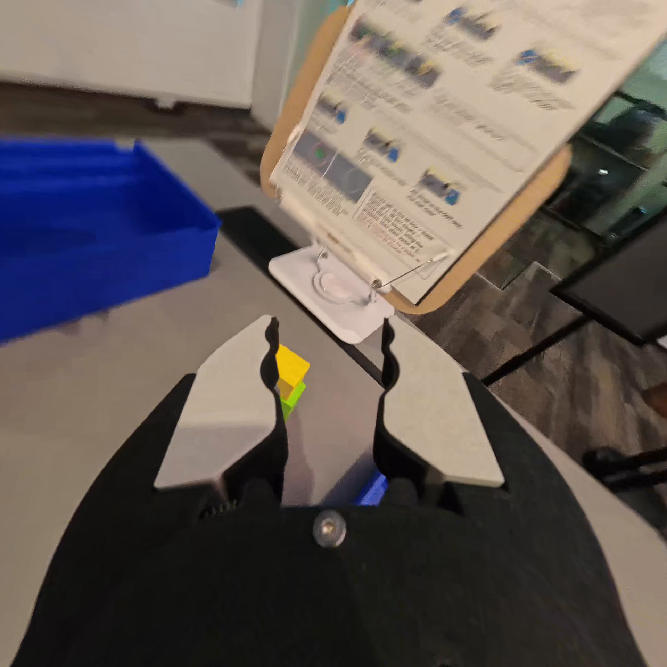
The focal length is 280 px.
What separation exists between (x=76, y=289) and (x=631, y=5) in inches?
23.52

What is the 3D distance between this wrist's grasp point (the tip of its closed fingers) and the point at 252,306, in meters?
0.329

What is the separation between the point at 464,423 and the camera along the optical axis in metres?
0.075

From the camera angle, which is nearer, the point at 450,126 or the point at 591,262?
the point at 450,126

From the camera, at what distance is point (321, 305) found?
1.629 feet

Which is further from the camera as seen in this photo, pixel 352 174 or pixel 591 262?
pixel 591 262

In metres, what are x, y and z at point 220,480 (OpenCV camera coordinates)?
(-0.025, 0.033, 0.062)

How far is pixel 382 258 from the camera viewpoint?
0.360m

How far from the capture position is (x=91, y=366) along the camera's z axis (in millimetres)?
313

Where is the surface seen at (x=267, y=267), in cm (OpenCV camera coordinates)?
(-12.1, -12.2, 51.4)

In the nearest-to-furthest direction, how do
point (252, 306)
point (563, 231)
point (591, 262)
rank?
point (252, 306)
point (591, 262)
point (563, 231)

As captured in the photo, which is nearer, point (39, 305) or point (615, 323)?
point (39, 305)

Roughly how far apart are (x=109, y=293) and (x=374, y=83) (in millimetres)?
402

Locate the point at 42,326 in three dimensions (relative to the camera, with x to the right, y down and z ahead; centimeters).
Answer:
(-32.3, -0.8, 31.1)

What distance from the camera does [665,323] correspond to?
611mm

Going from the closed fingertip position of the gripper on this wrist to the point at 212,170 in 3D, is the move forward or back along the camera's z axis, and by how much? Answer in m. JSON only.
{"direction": "forward", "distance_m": 0.504}

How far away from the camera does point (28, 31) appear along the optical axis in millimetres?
1722

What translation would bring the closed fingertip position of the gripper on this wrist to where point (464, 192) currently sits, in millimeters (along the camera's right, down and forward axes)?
(146, -148, 162)

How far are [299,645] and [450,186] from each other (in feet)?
1.213

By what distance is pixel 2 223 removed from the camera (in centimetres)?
37.0

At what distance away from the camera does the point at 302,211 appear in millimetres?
392

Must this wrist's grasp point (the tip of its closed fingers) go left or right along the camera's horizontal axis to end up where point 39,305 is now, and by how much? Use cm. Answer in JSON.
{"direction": "left", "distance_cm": 30.2}

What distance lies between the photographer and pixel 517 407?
1.604 m

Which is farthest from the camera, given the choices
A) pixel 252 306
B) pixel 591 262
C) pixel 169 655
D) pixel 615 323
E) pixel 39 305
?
pixel 615 323

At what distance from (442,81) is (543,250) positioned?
4404 millimetres

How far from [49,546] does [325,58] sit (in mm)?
570

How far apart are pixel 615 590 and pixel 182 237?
417mm
